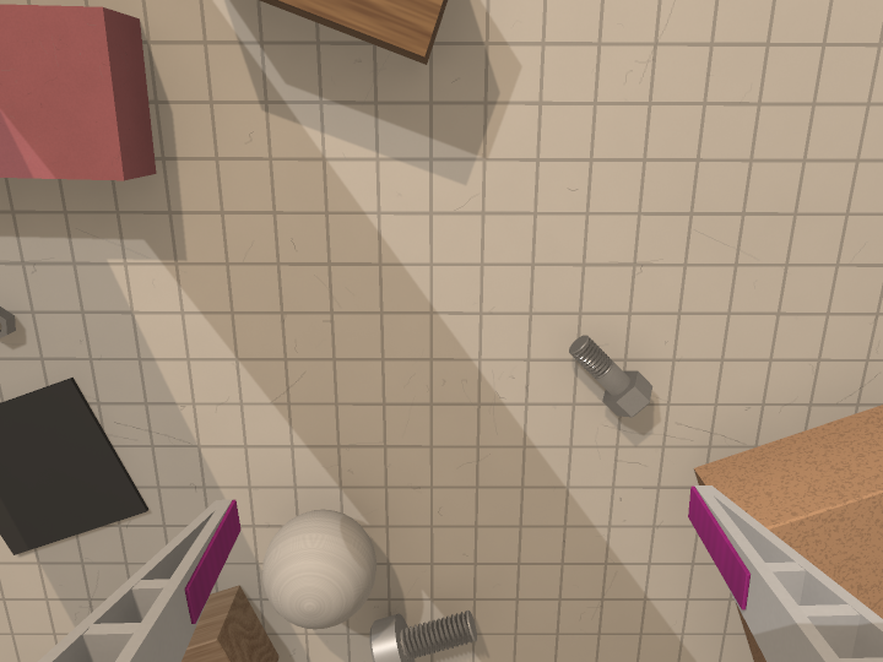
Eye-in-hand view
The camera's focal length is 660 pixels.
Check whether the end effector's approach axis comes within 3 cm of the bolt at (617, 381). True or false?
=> False.
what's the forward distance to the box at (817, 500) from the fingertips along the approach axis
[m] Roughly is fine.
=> That'd be 0.12 m.
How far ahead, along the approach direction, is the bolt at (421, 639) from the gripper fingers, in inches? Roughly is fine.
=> About 6 in.
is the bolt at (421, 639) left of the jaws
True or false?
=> True.
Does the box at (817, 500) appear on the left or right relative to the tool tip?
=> My answer: right.
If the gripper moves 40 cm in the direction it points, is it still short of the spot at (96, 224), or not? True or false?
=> False.
